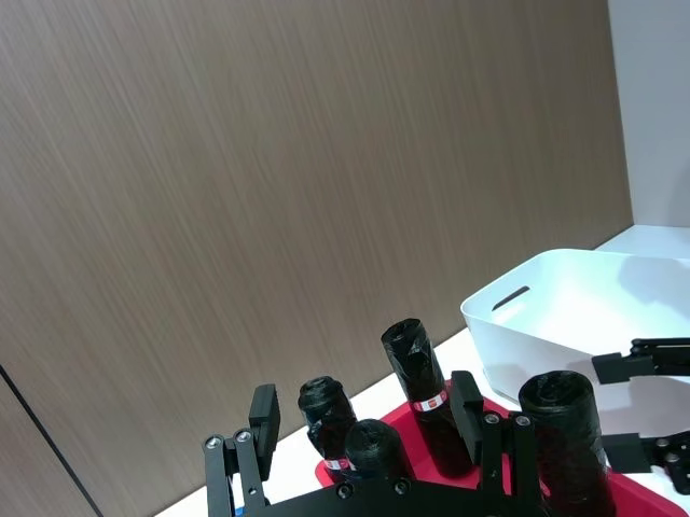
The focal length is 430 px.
If you measured straight from the spot at <244, 269> to the spot at <73, 457> with a ruler, what would you get, in millimeters? -> 271 millimeters
Is the spot at <263, 227> nearer to the camera than the spot at <582, 50>, or the other way round? -> the spot at <263, 227>
Checking: how far is the spot at <244, 269> from my camera right now, in millimeters? -> 522 millimeters
